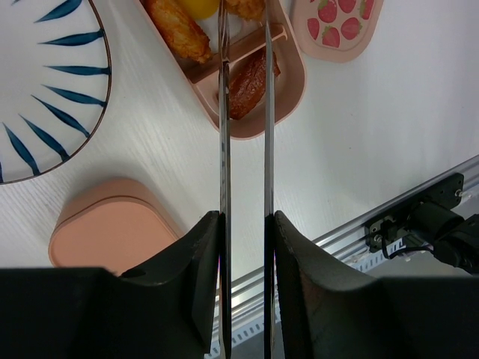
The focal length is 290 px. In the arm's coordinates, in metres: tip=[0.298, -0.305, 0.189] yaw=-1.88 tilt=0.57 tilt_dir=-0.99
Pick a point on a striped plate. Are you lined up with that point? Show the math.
Striped plate: pixel (55, 61)
Spot straight below the gripper: (182, 131)
Offset right in the picture ~ -0.096 m
Offset up in the picture ~ 0.069 m
Picture right, in the arm's axes = (cos(yaw), sin(yaw)) = (cos(-1.88), sin(-1.88)) = (-0.304, -0.953)
Picture up, in the arm's axes = (-sin(yaw), cos(yaw)) = (0.953, -0.304)
Move = offset right * picture right + offset up * picture up = -0.096 * (-0.304, -0.953) + 0.069 * (0.953, -0.304) = (0.095, 0.071) m
New position = tip + move = (0.298, -0.305) + (0.095, 0.071) = (0.393, -0.234) m
Distance to move = sqrt(0.095**2 + 0.071**2) = 0.119 m
Lined up (within 0.02 m)? 0.119 >= 0.02, so no
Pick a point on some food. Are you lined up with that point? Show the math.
Food: pixel (185, 37)
Spot straight below the gripper: (182, 131)
Offset right in the picture ~ 0.003 m
Offset up in the picture ~ 0.085 m
Picture right, in the arm's axes = (cos(yaw), sin(yaw)) = (cos(-1.88), sin(-1.88)) = (-0.304, -0.953)
Picture up, in the arm's axes = (-sin(yaw), cos(yaw)) = (0.953, -0.304)
Move = offset right * picture right + offset up * picture up = 0.003 * (-0.304, -0.953) + 0.085 * (0.953, -0.304) = (0.080, -0.029) m
New position = tip + move = (0.298, -0.305) + (0.080, -0.029) = (0.378, -0.334) m
Distance to move = sqrt(0.080**2 + (-0.029)**2) = 0.085 m
Lined up (within 0.02 m)? 0.085 >= 0.02, so no
